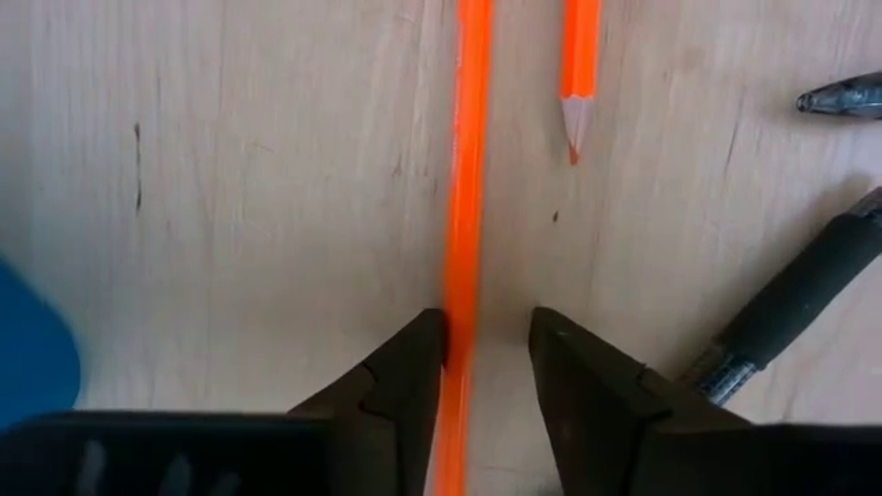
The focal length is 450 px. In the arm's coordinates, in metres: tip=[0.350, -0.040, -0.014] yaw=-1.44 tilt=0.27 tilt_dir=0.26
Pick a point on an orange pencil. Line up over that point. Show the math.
Orange pencil: at (580, 46)
Going straight down, the gripper lands at: (486, 330)
Gap right in the image: about 0.018 m
Gap up in the image: about 0.062 m
Image right, in the arm's axes = (cos(yaw), sin(yaw)) = (cos(-1.44), sin(-1.44)) = (0.130, -0.991)
Image up, in the arm's axes = (-sin(yaw), cos(yaw)) = (0.991, 0.130)
Move = gap right * image right + gap up * image up = 0.018 * (0.130, -0.991) + 0.062 * (0.991, 0.130) = (0.064, -0.010) m
Goal = tip + move = (0.350, -0.040) + (0.064, -0.010) = (0.414, -0.050) m
Distance to move = sqrt(0.064^2 + (-0.010)^2) = 0.065 m
Lined up before moving (within 0.02 m)? 0.065 >= 0.02, so no
